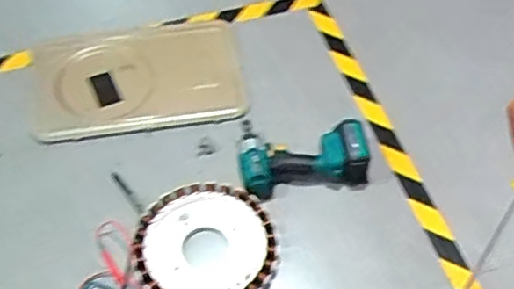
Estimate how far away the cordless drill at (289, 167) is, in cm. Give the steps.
Edges: (237, 160), (370, 159)
Physical size ≈ 27.3 cm
Size in pixels = √((370 - 237)² + (160 - 159)²) = 133 px
Focal length ≈ 600 px
Depth = focal length · physical size / size in pixels = 600 · 27.3 / 133 = 123.2 cm
